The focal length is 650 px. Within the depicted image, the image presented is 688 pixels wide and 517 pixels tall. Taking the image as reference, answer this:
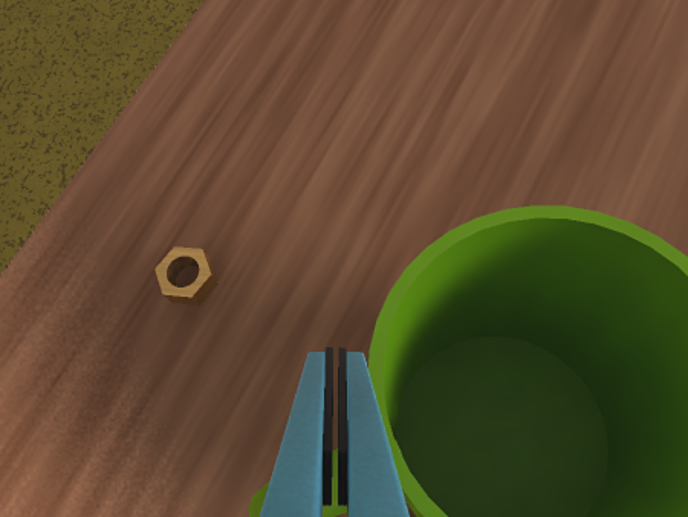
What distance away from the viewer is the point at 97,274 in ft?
0.838

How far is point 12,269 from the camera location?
10.23 inches

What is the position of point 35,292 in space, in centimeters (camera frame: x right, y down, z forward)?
(-12.2, 1.4, 25.5)

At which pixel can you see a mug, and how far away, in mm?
(566, 398), 216 mm

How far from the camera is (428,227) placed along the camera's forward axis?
0.817ft

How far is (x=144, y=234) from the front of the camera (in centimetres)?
26.0

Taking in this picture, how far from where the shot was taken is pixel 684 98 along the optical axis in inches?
10.19

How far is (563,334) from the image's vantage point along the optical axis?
0.661 ft

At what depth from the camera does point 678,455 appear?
15.1 centimetres

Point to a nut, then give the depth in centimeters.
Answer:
(179,263), 24.8 centimeters

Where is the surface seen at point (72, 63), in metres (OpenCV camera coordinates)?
(-0.503, -0.361, 1.196)

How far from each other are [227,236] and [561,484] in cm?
14.8

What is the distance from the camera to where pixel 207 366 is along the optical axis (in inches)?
9.32

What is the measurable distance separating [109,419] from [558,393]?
15.7 cm
